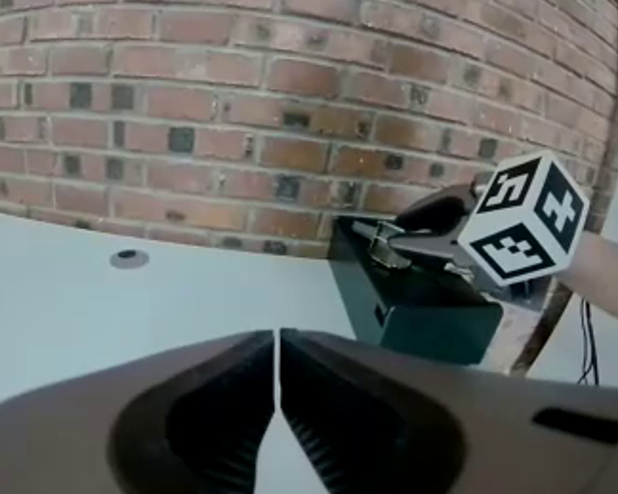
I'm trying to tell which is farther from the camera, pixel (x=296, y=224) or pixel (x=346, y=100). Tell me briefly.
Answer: It's pixel (x=296, y=224).
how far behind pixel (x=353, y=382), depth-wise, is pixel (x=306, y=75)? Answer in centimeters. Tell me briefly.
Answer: By about 30.8cm.
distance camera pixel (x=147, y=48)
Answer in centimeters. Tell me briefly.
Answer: Looks like 32.4cm.
